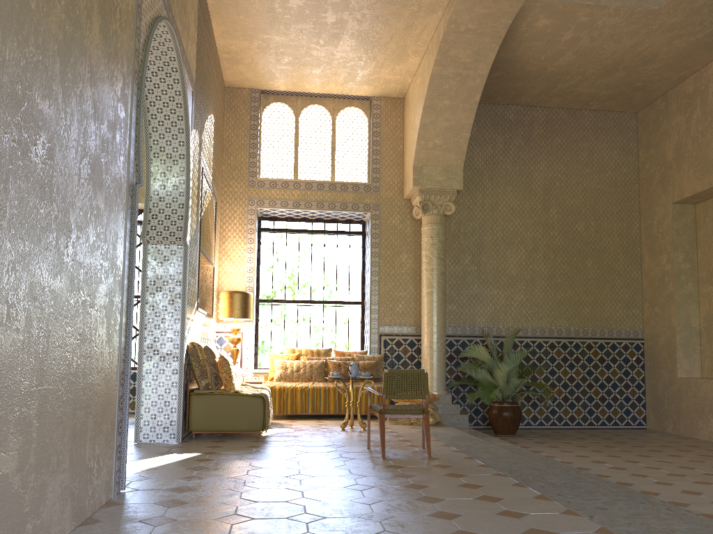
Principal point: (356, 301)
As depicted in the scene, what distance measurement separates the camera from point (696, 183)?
14018 millimetres

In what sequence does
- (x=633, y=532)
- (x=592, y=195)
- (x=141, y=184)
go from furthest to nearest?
(x=592, y=195), (x=141, y=184), (x=633, y=532)

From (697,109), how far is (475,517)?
12.7m

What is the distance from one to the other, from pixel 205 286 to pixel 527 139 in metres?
9.04

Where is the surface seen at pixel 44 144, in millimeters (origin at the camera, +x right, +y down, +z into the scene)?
(-2021, -1016, 3999)

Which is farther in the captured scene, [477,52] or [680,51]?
[680,51]

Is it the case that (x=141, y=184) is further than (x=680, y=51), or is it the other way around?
(x=680, y=51)

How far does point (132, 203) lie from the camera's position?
6.30 m

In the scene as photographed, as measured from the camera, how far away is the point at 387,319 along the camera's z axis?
49.8 ft

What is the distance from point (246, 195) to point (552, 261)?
7897 mm

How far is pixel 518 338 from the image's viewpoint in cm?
1552

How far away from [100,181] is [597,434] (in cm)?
1287

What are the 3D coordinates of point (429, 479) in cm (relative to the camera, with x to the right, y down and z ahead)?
(82, 200, 692)

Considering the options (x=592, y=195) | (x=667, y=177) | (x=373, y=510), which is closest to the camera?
(x=373, y=510)

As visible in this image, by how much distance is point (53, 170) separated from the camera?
4.15m

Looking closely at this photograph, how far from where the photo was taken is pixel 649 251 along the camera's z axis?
15744mm

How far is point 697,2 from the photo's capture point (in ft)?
37.4

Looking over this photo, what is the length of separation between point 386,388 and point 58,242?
205 inches

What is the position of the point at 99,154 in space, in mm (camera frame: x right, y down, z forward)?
(-2154, -1235, 5161)

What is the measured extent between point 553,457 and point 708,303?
6.51m

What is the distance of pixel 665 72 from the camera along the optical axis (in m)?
14.2

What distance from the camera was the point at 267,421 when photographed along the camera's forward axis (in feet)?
33.3

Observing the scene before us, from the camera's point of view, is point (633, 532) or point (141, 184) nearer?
point (633, 532)
